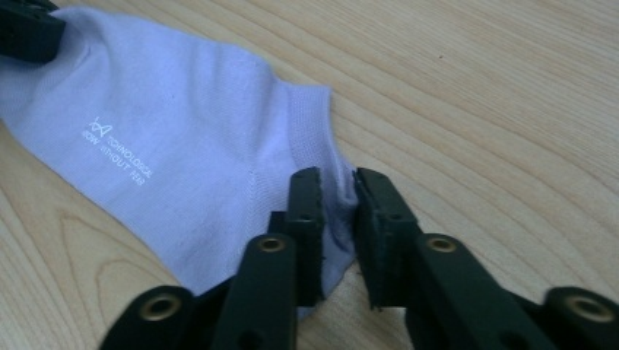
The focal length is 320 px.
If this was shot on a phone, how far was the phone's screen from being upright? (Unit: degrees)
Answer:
64
